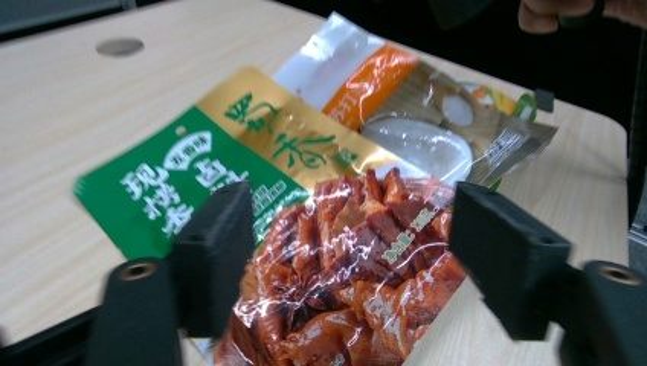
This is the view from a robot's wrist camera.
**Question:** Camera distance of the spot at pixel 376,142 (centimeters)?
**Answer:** 24cm.

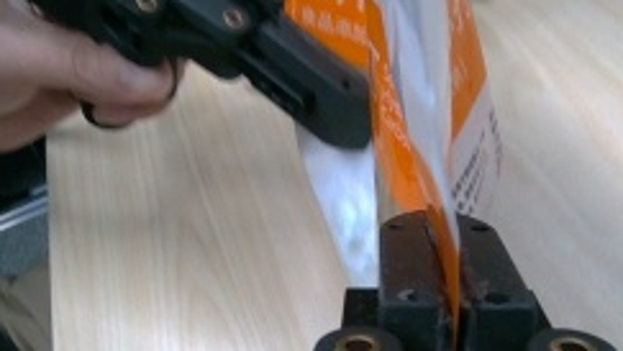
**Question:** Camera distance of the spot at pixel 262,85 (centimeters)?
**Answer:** 17cm.

